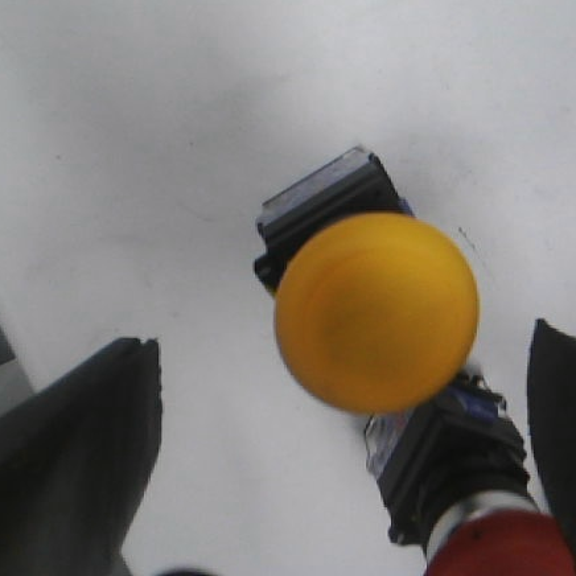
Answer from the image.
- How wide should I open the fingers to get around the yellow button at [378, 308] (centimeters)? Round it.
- Around 4 cm, I'd say.
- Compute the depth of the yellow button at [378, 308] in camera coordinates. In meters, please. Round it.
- Somewhere near 0.12 m.
